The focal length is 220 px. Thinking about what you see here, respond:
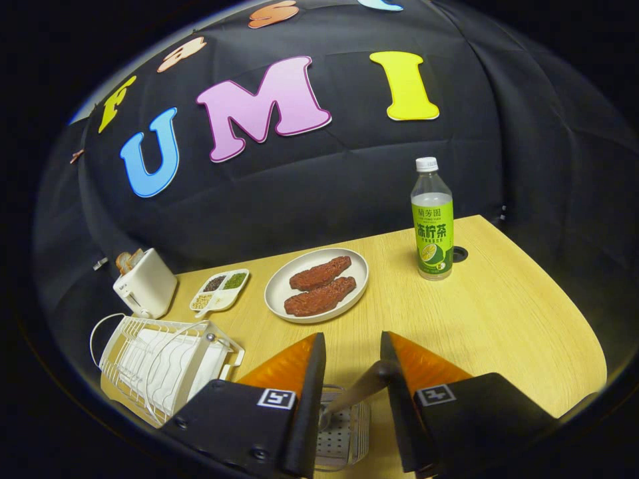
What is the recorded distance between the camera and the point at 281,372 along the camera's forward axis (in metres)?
0.09

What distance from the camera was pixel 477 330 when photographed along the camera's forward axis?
19.6 cm

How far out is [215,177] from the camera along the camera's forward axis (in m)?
0.57

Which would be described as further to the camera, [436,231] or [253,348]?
[253,348]

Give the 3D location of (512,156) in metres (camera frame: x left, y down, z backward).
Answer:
(-0.613, -0.332, -0.450)

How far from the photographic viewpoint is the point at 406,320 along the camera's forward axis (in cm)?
26.5

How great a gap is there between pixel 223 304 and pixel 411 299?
37.9cm

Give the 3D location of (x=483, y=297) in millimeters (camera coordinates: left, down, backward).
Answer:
(-232, 95, -237)

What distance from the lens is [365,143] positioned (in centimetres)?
51.6

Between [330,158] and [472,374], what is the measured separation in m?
0.59

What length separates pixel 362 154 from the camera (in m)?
0.53

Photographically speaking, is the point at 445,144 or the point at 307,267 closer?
the point at 307,267

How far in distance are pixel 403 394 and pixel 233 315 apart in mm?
415

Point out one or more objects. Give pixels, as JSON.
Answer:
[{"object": "white basket", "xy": [342, 432]}]

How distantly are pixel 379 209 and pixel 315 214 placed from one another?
182 mm

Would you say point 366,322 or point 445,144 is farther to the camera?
point 445,144

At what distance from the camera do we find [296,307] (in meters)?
0.34

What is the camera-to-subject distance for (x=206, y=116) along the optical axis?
1.571 feet
